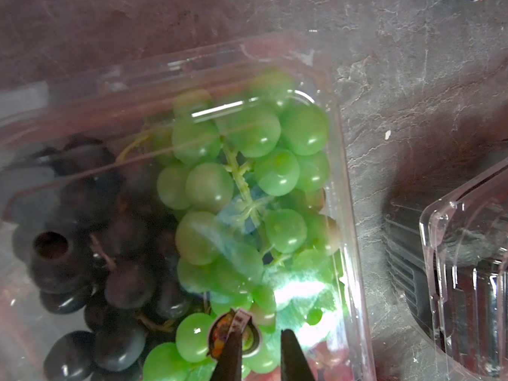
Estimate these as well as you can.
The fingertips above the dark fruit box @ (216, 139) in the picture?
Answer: no
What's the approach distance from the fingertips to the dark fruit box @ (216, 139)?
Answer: approximately 3.1 centimetres
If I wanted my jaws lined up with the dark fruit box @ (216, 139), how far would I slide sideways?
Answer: left: 1.7 centimetres
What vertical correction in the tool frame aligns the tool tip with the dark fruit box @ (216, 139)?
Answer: up: 6.4 centimetres
